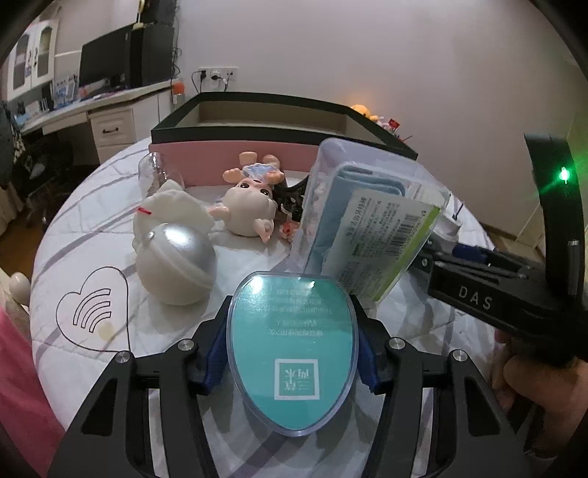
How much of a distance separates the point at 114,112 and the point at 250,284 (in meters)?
1.166

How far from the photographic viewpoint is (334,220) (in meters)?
0.091

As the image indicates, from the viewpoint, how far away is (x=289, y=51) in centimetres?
96.1

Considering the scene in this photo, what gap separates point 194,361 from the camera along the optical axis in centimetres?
6.8

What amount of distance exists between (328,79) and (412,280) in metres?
1.367

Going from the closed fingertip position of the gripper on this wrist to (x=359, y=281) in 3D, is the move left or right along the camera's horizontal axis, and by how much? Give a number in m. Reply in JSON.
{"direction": "right", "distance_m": 0.037}

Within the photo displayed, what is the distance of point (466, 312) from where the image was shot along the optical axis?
84 mm

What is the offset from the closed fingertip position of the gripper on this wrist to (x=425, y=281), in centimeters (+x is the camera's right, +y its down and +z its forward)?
(10.8, -0.4, 2.4)

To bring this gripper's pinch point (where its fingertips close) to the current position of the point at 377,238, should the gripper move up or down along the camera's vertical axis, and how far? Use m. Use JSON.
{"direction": "up", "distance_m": 0.036}

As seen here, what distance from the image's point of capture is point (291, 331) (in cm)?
8.2

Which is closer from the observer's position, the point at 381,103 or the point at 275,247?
the point at 275,247

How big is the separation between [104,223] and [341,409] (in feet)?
0.685

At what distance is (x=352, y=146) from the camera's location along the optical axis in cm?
9.1

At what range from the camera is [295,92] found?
3.753ft

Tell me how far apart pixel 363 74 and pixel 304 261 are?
144.5cm

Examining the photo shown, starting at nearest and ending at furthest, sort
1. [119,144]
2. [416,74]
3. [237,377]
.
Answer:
[237,377] → [119,144] → [416,74]

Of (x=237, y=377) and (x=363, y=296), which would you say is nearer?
(x=237, y=377)

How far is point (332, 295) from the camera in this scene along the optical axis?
9.6cm

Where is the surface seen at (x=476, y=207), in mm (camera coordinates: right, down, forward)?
(1840, -341, 1639)

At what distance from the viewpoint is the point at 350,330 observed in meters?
0.085

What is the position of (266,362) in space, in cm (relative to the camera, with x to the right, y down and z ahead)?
(-0.8, 4.3, 7.2)

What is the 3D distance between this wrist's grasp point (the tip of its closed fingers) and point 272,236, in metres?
0.051

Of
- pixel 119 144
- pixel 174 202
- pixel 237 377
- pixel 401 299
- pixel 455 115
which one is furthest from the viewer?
pixel 455 115

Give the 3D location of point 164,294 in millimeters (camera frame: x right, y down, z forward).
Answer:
(-62, 26, 100)

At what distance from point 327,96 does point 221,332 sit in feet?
4.715

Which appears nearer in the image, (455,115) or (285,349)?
(285,349)

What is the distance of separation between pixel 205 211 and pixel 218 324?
2.84 inches
